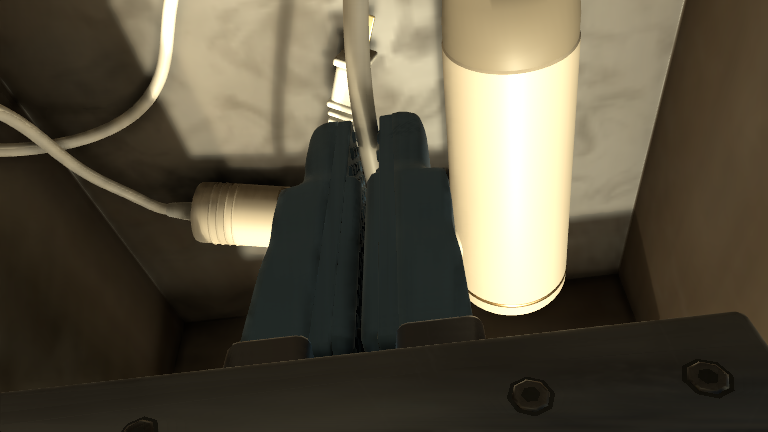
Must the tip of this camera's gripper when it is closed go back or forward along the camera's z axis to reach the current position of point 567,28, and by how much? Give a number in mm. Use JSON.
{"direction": "forward", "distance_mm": 55}

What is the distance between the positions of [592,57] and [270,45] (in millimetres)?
149

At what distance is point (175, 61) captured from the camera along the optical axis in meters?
0.26

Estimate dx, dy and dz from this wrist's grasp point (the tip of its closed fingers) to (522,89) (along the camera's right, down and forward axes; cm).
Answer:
(5.4, -3.4, 6.3)

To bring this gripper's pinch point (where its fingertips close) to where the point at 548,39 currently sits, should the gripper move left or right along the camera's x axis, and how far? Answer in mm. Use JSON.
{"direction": "right", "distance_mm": 61}

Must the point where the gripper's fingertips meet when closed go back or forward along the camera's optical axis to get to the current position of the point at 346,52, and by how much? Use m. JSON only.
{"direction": "back", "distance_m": 0.021}

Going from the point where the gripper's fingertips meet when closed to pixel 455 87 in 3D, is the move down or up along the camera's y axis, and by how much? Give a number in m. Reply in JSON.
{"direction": "up", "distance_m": 0.038}

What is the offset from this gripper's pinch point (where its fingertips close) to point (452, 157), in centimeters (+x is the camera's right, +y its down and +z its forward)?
(3.4, -1.3, 11.1)

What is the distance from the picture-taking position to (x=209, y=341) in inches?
16.13

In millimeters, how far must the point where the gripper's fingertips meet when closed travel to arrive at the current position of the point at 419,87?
136

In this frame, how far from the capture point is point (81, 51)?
0.26m

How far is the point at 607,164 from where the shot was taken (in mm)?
320

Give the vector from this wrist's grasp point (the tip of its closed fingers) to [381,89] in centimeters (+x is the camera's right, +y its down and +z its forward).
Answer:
(0.1, -4.7, 12.6)

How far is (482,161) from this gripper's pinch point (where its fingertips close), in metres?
0.10

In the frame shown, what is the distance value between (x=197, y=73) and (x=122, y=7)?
0.04 meters

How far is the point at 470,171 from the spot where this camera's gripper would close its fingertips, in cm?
11.0

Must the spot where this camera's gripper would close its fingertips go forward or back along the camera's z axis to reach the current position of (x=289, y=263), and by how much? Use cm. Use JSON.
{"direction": "back", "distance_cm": 5.3}

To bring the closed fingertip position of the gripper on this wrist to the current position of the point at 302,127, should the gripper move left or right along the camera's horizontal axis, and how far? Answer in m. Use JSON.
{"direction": "left", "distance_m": 0.039}

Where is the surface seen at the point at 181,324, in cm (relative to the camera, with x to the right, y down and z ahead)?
(-14.7, 7.9, 41.9)

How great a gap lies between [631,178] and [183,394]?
31.2cm
